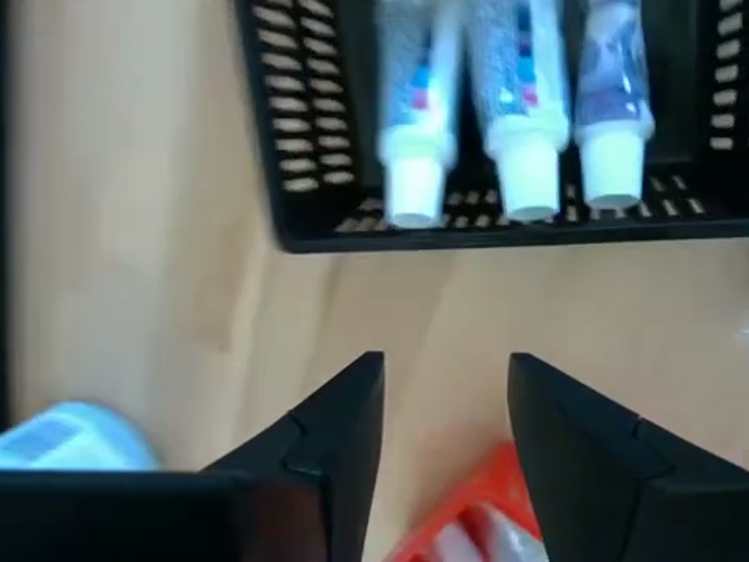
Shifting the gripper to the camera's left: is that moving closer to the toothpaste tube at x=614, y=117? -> No
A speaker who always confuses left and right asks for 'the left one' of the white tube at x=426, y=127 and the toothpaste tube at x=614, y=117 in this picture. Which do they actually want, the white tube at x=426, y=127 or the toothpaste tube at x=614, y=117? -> The toothpaste tube
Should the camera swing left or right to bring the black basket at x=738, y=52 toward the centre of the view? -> Right
